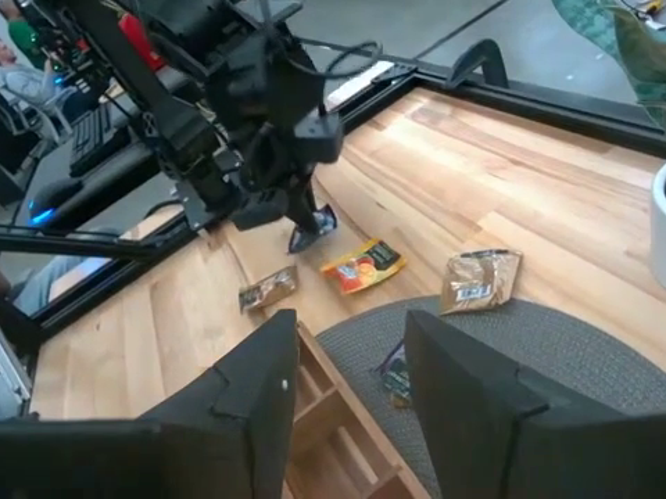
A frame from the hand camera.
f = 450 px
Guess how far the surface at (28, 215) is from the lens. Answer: 90.5 centimetres.
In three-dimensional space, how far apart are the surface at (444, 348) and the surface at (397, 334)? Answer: 32.4 centimetres.
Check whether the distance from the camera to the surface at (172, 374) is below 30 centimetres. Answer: No.
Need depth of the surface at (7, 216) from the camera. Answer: 458.5 centimetres.
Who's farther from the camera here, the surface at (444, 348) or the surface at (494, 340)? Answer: The surface at (494, 340).
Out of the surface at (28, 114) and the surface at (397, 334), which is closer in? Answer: The surface at (397, 334).
